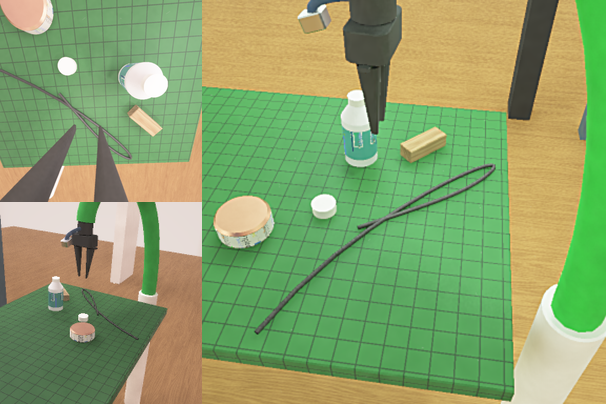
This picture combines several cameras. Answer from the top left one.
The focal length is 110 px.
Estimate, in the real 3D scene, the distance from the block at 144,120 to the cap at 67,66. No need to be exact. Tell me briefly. approx 220 mm
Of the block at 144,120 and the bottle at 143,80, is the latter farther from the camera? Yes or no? no
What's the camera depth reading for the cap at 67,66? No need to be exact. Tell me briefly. Approximately 242 mm.
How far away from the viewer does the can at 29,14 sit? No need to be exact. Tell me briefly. Its depth is about 199 mm.
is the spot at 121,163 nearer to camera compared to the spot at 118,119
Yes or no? no
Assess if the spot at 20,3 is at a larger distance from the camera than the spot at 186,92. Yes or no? no
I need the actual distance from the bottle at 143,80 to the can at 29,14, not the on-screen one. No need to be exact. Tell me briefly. It comes to 232 mm.
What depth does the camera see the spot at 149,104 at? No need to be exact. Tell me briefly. About 285 mm.
